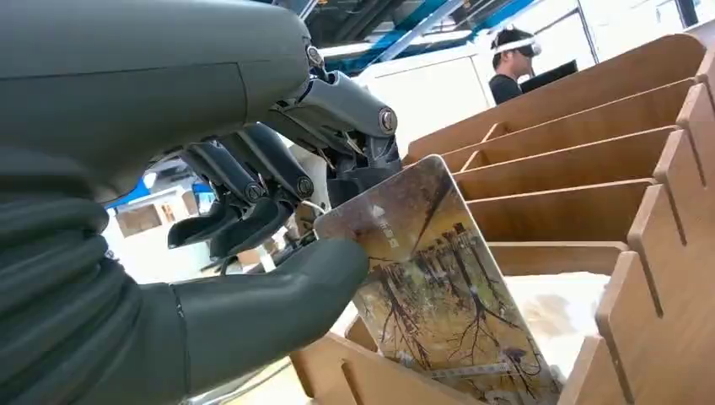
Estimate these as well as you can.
The estimated depth of point (615, 66) from the camera is 183 millimetres.
The distance between the lens and point (461, 142) is 257 millimetres.
A straight line from point (653, 78) to point (615, 66) would be 18 millimetres long.
Point (502, 148) appears at a camera distance of 217 millimetres.
Of point (534, 142) and point (648, 103), the one nearer the lens is point (648, 103).
The distance between the lens and point (556, 89) is 208 millimetres.
Point (653, 78) sits 172 millimetres from the camera.
The segment joining point (556, 89) and point (461, 142) has a length of 68 millimetres.
